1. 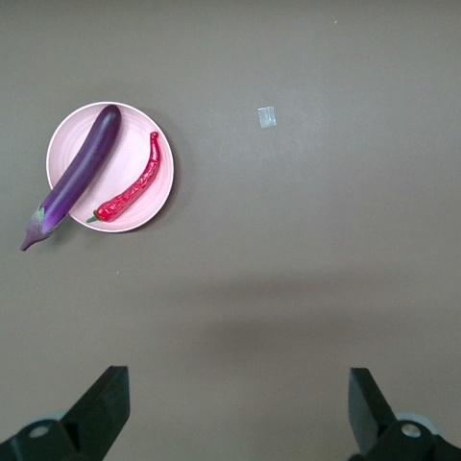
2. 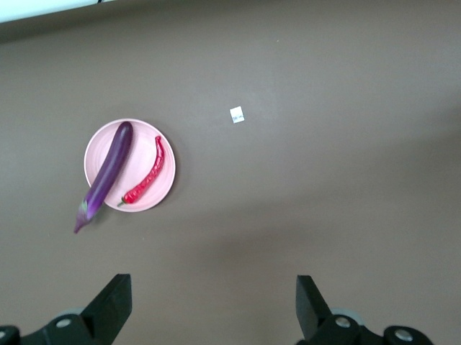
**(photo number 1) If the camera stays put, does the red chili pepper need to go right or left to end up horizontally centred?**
Right.

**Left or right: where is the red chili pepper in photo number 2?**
Left.

